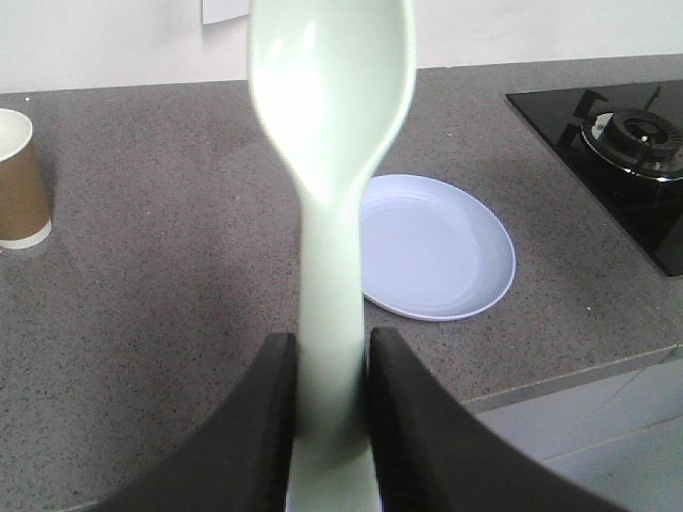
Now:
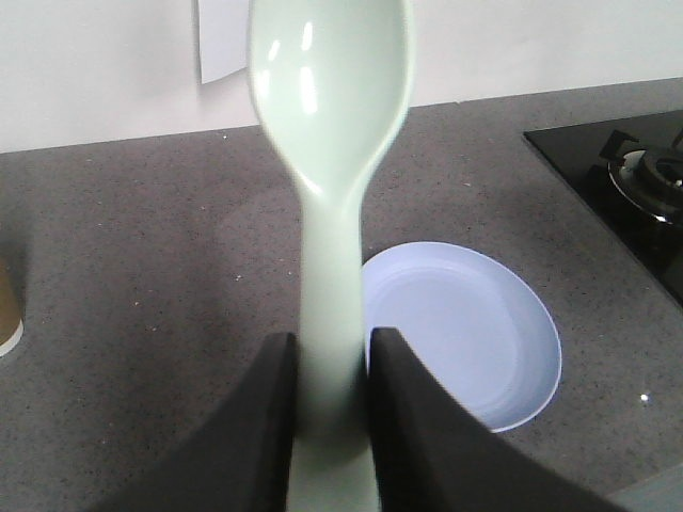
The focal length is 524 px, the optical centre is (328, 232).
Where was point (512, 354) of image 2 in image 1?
[474, 268]
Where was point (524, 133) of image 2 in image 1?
[506, 95]
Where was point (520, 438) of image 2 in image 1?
[474, 332]
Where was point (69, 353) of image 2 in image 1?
[90, 247]
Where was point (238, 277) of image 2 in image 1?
[237, 198]
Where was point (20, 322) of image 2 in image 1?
[49, 221]
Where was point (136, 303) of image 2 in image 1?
[148, 213]
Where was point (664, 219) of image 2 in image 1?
[630, 170]
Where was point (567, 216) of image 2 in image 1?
[538, 164]
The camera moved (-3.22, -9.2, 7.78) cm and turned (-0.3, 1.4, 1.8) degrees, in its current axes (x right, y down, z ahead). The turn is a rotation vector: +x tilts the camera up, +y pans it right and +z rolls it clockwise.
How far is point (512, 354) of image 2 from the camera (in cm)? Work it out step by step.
Same point in image 1: (474, 268)
Lens distortion: small
Corrected for the turn = (474, 268) rotated by (0.3, -1.4, -1.8) degrees = (461, 261)
Disparity in y = 261 − 354 = -93 px
Pixels from centre = 261 − 232 = 29 px
Depth = (focal length × move down − pixels from centre × move ahead) / disparity = (524 × (-9.2) − 29 × 7.78) / (-93) = (-4820.8 − 225.62) / (-93) = -5046.42 / (-93) = 54.3 cm
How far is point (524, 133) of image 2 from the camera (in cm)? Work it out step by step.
Same point in image 1: (506, 95)
Lens distortion: small
Corrected for the turn = (506, 95) rotated by (0.3, -1.4, -1.8) degrees = (488, 88)
Disparity in y = 88 − 133 = -45 px
Pixels from centre = 88 − 232 = -144 px
Depth = (focal length × move down − pixels from centre × move ahead) / disparity = (524 × (-9.2) − (-144) × 7.78) / (-45) = (-4820.8 − (-1120.32)) / (-45) = -3700.48 / (-45) = 82.2 cm
